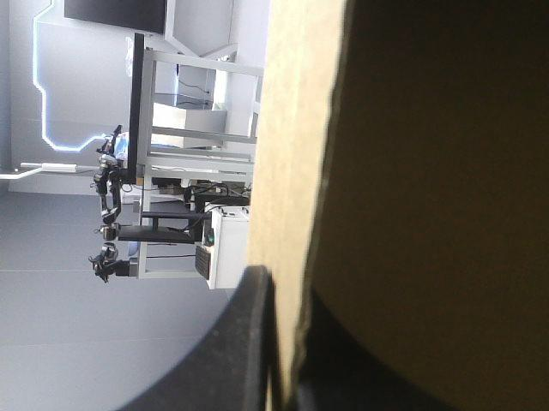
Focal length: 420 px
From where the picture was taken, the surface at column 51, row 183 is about 3.04 m away.
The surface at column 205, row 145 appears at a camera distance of 2.11 m.
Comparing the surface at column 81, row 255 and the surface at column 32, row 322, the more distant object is the surface at column 81, row 255.
